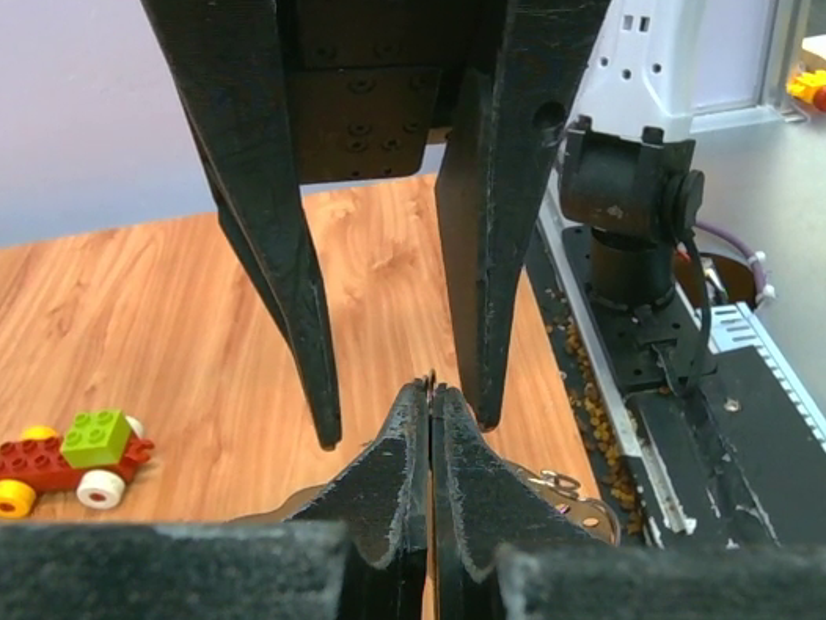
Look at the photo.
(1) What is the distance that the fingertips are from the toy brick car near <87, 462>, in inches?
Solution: 14.9 inches
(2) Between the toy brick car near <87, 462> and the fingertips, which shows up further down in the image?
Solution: the toy brick car near <87, 462>
